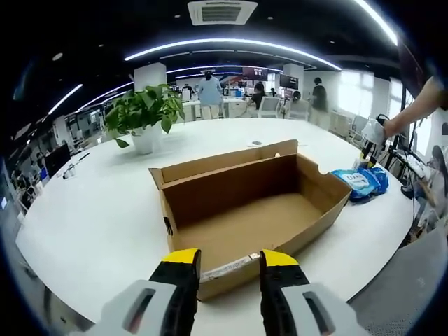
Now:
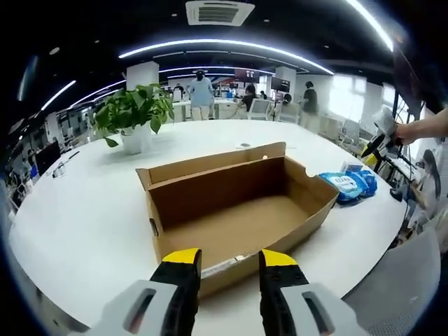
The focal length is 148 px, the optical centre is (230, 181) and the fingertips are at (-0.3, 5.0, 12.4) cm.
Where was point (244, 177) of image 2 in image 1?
[256, 175]
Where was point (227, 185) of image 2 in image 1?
[240, 183]
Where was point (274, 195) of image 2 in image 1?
[287, 193]
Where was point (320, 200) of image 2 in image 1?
[332, 198]
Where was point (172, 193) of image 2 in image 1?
[185, 192]
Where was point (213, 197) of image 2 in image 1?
[225, 196]
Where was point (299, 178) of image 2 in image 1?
[311, 175]
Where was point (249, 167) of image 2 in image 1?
[261, 165]
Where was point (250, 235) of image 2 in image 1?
[262, 233]
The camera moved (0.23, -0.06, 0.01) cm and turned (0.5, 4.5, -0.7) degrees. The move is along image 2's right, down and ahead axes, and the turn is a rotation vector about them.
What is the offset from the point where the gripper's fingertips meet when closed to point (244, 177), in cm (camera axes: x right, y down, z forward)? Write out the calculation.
Match in image 1: (256, 175)
Lens distortion: small
With the camera's turn undone = (256, 175) rotated by (-0.5, -4.5, 0.7) degrees = (244, 177)
Disparity in x = 244 − 244 = 0 px, too small to triangulate
Depth by eye ≈ 29.1 cm
Right of the camera = (x − centre x) × depth ÷ focal length = (244 − 230) × 29.1 ÷ 148 = 2.8 cm
Down from the camera = (y − centre y) × depth ÷ focal length = (177 − 181) × 29.1 ÷ 148 = -0.8 cm
From the fingertips = (right, down, depth) − fingertips = (2.8, -0.8, 29.1) − (-0.3, 5.0, 12.4) = (3.1, -5.8, 16.7) cm
Between the fingers? no
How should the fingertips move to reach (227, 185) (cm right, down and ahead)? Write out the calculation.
Match in image 1: (240, 183)
Lens distortion: small
With the camera's turn undone = (240, 183) rotated by (-0.5, -4.5, 0.7) degrees = (228, 184)
Disparity in x = 228 − 227 = 1 px, too small to triangulate
Depth by eye ≈ 27.9 cm
Right of the camera ≈ -0.6 cm
Down from the camera ≈ 0.6 cm
From the fingertips = (right, down, depth) − fingertips = (-0.6, 0.6, 27.9) − (-0.3, 5.0, 12.4) = (-0.3, -4.4, 15.5) cm
Between the fingers? no
